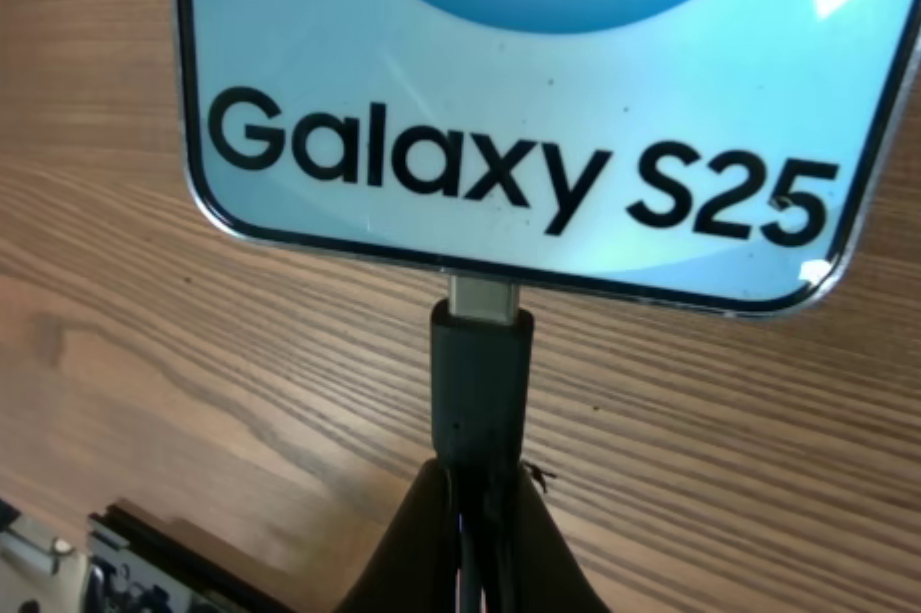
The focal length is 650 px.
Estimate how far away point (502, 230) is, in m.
0.064
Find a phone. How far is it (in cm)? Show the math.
Position in the image: (554, 90)
Edge pixels: (182, 104), (902, 104)
Size in the image = 902 - 182 = 720 px
Physical size ≈ 6.7 cm
Distance = focal length · physical size / size in the image = 650 · 6.7 / 720 = 6.0 cm
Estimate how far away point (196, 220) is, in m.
0.390
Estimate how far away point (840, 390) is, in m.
0.237
